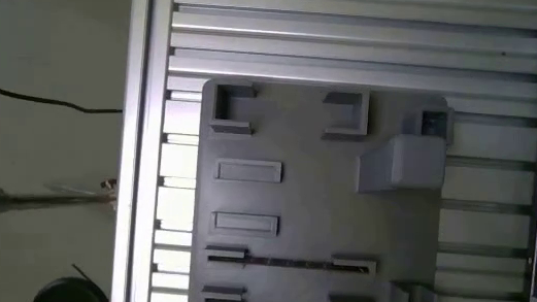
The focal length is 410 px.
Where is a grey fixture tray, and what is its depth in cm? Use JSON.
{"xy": [298, 233], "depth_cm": 35.9}
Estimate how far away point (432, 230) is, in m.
0.360
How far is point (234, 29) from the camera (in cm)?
36.7
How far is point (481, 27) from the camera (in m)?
0.359
